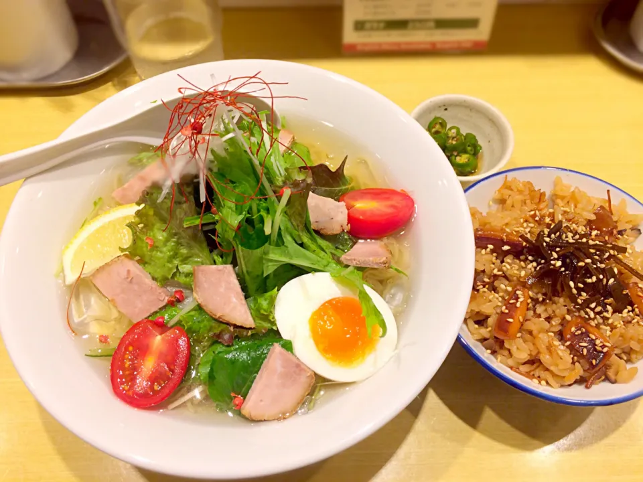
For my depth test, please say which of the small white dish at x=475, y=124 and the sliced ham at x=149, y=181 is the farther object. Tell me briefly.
It's the small white dish.
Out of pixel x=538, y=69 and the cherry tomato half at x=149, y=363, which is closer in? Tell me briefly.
It looks like the cherry tomato half at x=149, y=363 is nearer.
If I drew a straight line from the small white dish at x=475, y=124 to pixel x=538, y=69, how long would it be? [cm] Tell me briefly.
Estimated: 8 cm.
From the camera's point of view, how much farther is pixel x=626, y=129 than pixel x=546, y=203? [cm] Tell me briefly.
7 cm, approximately.
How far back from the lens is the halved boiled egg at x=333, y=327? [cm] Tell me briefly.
The camera is 25 cm from the halved boiled egg at x=333, y=327.
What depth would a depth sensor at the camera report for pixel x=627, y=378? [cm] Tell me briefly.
The depth is 25 cm.
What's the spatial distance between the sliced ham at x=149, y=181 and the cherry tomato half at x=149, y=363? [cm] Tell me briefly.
That's roughly 9 cm.
